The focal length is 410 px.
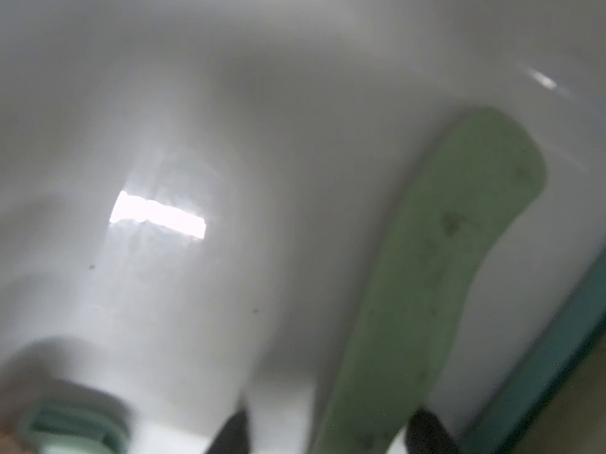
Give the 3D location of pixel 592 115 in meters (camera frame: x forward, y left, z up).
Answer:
(0.062, -0.047, 0.017)

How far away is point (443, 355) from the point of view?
8.3 centimetres

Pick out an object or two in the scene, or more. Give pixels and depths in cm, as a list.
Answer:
- green fruit knife (428,275): 7.6 cm

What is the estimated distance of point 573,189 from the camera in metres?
0.07

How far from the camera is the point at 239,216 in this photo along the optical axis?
7.4cm

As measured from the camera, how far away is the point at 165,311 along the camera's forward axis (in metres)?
0.08

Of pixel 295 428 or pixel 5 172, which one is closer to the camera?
pixel 5 172

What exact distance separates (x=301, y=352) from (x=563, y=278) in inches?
2.06

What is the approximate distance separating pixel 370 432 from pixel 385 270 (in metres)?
0.04

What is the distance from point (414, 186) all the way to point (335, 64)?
0.076ft

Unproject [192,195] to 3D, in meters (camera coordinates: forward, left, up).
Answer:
(0.073, 0.019, 0.005)

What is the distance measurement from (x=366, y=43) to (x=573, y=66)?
1.29 inches

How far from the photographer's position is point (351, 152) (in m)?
0.07

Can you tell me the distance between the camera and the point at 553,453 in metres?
0.08

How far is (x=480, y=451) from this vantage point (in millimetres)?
88

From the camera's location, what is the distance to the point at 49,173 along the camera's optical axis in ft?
0.23

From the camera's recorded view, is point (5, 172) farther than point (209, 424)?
No
